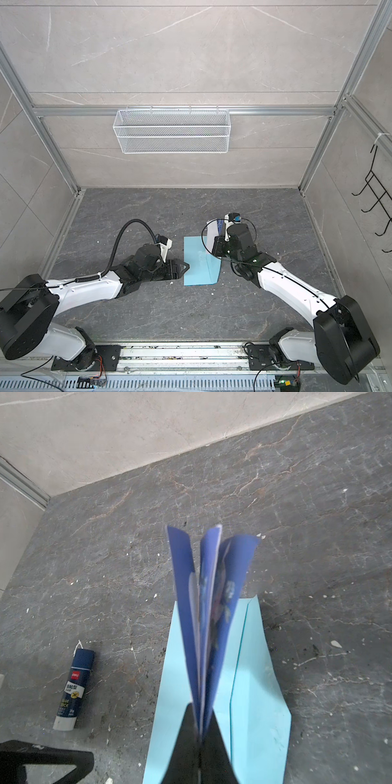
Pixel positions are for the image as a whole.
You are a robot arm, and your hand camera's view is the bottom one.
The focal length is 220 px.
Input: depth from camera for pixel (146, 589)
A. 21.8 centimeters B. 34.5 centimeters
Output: B.
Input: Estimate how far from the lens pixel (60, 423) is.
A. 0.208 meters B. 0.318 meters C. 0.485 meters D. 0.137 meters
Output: C.
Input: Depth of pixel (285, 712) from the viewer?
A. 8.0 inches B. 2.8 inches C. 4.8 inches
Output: A.
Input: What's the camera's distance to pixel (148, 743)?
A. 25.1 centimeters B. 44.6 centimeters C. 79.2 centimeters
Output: A.
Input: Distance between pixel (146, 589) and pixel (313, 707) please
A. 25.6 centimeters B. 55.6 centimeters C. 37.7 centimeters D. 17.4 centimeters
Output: A.
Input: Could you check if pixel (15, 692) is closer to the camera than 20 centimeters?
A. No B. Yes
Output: A.
